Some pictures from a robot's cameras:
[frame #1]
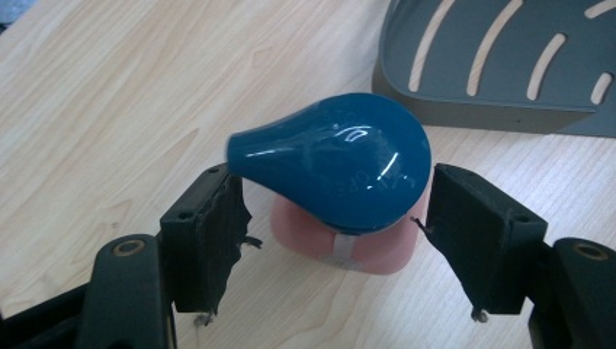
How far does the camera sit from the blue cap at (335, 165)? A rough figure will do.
The estimated depth of the blue cap at (335, 165) from the camera is 9 centimeters.

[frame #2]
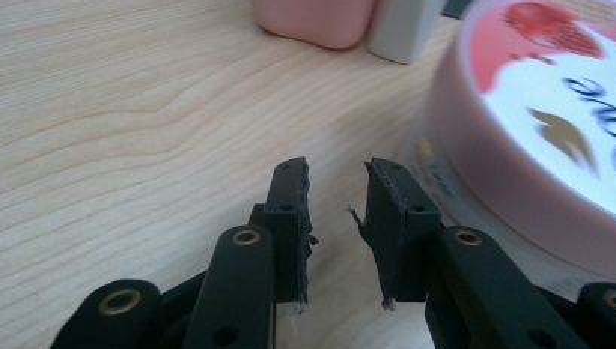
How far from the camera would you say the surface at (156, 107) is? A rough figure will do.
The depth of the surface at (156, 107) is 16 centimeters.

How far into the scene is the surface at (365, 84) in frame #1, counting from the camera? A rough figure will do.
The depth of the surface at (365, 84) in frame #1 is 23 centimeters.

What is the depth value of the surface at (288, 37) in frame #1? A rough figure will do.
The camera is separated from the surface at (288, 37) in frame #1 by 24 centimeters.

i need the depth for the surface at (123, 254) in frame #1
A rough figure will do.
From the lens, the surface at (123, 254) in frame #1 is about 7 centimeters away.

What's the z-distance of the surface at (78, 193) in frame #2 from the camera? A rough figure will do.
The estimated depth of the surface at (78, 193) in frame #2 from the camera is 13 centimeters.

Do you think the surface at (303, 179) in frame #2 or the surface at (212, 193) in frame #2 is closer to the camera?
Of the two, the surface at (303, 179) in frame #2 and the surface at (212, 193) in frame #2, the one nearest the camera is the surface at (303, 179) in frame #2.

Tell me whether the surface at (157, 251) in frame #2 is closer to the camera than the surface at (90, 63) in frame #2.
Yes

